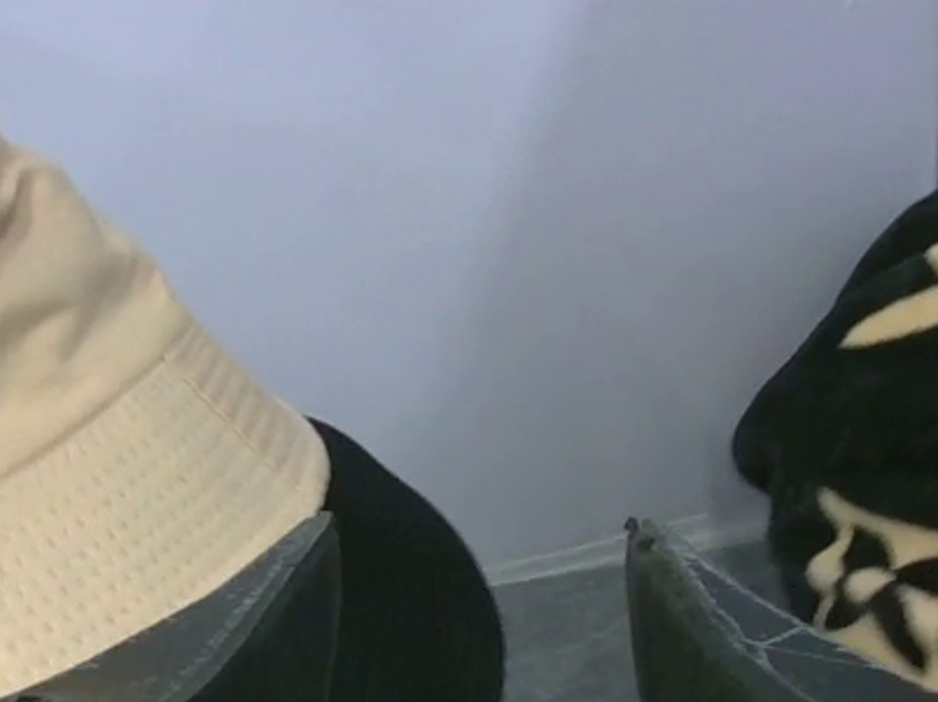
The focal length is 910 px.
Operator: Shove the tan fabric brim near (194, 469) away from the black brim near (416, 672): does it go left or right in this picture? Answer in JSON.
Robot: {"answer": "left"}
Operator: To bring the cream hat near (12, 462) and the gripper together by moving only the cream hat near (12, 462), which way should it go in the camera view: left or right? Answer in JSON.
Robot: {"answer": "right"}
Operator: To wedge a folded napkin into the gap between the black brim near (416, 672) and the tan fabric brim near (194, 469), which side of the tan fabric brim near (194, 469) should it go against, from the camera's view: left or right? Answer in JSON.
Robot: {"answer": "right"}
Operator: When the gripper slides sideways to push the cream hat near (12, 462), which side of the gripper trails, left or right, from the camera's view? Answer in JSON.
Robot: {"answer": "right"}
